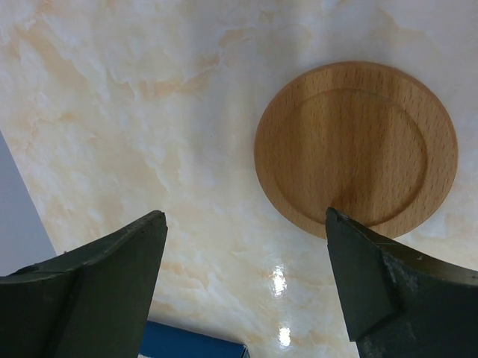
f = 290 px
Operator: Report the distance the wooden coaster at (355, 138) lies ahead of the fingertips along the gripper's heading. (in cm)
Robot: 1.9 cm
Operator: lateral delta fingertips to the wooden coaster
a. 5.0 cm to the right b. 5.0 cm to the left
Robot: a.
